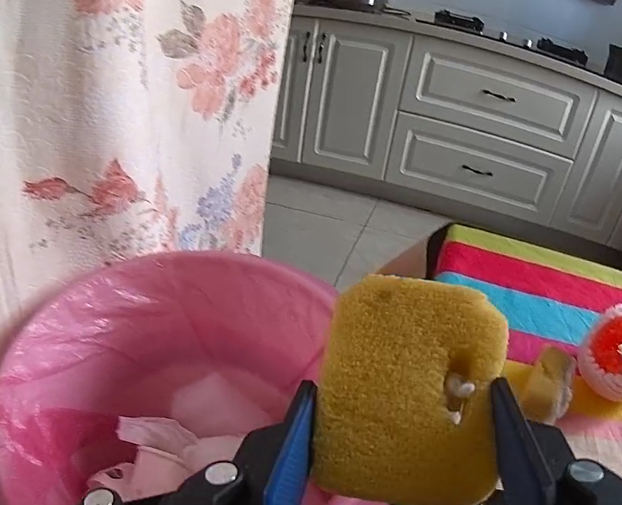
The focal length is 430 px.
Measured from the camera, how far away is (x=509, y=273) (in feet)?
1.46

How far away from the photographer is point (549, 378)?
26.0cm

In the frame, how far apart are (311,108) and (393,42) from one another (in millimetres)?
447

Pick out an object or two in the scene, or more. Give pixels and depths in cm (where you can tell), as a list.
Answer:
- yellow sponge [407, 392]: 10.6 cm
- small yellow scrap [547, 385]: 25.6 cm
- netted orange [608, 361]: 25.9 cm
- pink-lined trash bin [78, 329]: 27.6 cm
- floral curtain [57, 70]

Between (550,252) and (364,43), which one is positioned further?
(364,43)

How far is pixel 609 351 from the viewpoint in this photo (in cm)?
26.2

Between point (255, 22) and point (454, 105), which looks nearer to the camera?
point (255, 22)

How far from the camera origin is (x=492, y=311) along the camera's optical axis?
0.381 ft

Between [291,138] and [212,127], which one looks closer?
[212,127]

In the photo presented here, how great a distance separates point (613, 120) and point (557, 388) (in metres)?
1.57

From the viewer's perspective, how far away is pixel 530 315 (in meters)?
0.39

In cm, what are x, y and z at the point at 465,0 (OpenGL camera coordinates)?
(67.0, 123.8, -173.0)

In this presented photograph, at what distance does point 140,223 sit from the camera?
322mm

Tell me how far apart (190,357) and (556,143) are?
1.61 metres

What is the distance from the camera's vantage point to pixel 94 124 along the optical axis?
0.26 metres

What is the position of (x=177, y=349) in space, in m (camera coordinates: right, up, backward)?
(-0.115, -0.078, -0.347)

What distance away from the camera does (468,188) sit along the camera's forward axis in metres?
1.69

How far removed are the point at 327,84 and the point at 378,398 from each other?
1.73 metres
